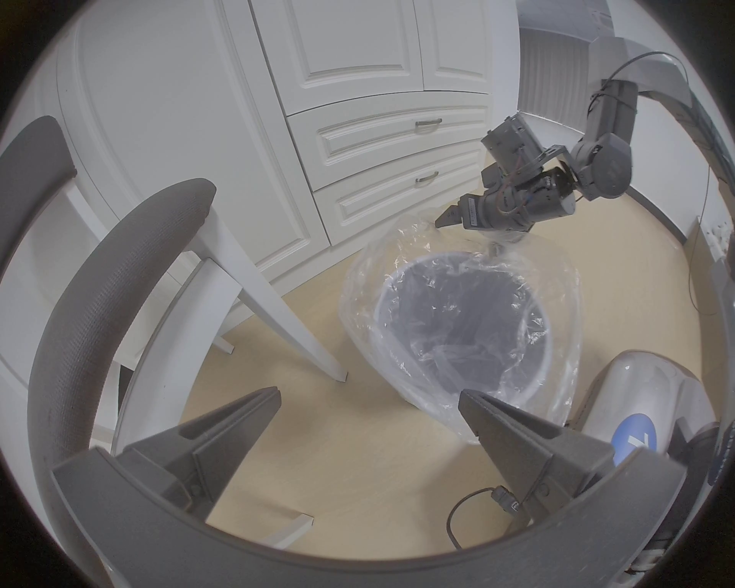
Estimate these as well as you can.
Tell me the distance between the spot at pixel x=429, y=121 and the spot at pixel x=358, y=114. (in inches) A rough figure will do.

9 inches

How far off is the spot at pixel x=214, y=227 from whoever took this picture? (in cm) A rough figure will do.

12 centimeters

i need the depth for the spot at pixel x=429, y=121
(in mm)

449 millimeters

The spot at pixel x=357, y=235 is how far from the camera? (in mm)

631 millimeters

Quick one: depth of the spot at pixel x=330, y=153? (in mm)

401 millimeters

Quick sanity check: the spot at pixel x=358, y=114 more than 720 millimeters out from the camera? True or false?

False

